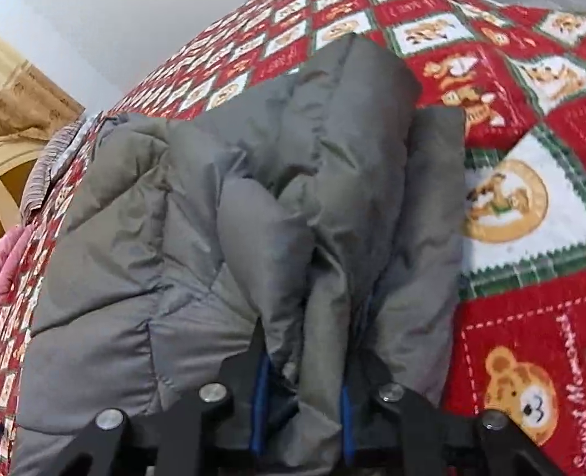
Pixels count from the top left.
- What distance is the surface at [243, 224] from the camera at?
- The depth is 4.4 inches.
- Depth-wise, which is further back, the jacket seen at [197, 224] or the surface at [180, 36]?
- That would be the surface at [180, 36].
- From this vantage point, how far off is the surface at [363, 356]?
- Approximately 3.8 inches.
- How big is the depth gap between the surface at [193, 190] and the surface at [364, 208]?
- That's about 1.1 inches.
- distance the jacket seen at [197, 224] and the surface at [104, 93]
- ~101.3 inches
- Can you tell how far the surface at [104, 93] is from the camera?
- 81.4 inches.
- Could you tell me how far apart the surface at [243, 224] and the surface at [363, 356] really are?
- Around 2.2 inches.
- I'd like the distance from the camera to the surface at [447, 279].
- I'd say 4.4 inches.
